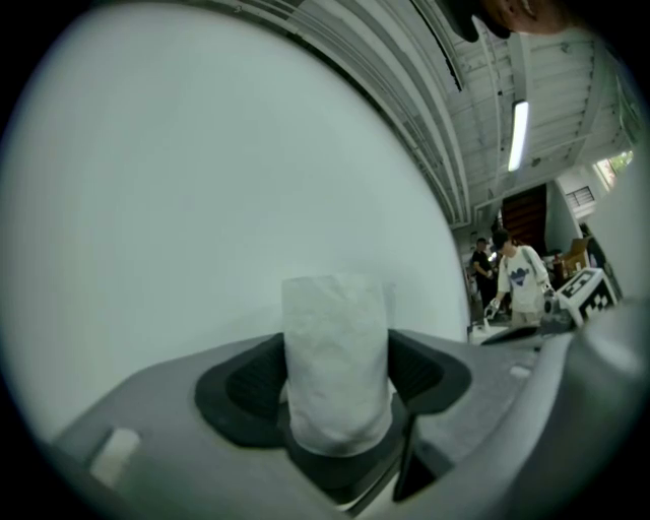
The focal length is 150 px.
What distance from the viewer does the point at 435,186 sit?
195.7cm

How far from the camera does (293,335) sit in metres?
0.099

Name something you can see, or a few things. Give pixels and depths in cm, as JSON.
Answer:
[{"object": "roll", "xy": [334, 349], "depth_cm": 9.5}]

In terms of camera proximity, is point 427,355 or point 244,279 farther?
point 244,279

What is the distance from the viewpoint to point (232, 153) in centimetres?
12.0

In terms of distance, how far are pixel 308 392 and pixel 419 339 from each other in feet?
0.287

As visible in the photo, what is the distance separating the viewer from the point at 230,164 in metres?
0.118

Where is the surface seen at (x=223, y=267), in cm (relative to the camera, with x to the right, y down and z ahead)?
(-8.1, 0.7, 10.6)

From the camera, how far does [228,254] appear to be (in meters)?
0.110

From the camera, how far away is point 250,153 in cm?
13.5

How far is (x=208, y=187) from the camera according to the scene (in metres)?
0.103

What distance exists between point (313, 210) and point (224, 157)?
11.4cm

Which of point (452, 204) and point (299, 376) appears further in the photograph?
point (452, 204)

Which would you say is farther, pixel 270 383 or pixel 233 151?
pixel 233 151

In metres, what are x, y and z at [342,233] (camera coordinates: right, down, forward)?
(0.021, -0.037, 0.221)

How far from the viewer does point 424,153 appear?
4.672 ft

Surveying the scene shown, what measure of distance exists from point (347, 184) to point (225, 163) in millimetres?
200
